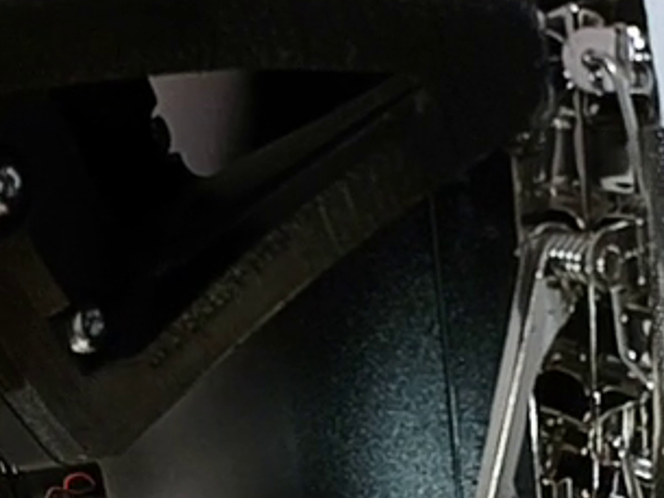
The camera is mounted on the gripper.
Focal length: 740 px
Checking: how far is the spot at column 59, row 16 from my camera right now, in centimeters? 7.1 cm.
Which object lies further away from the lens, the spot at column 612, row 390 or the spot at column 301, row 340? The spot at column 301, row 340.
I need to know which is nearer the camera, the spot at column 31, row 420 or the spot at column 27, row 70. The spot at column 27, row 70.
Guess how far the spot at column 421, row 486 is from the lens. (in centimeters) 13.6 cm.
Guess how far the spot at column 460, row 268 is from the lens. (in centimeters) 11.4 cm.
What's the spatial distance between the spot at column 301, row 340 and the spot at column 31, row 420, in centimeters? 8.1 cm.
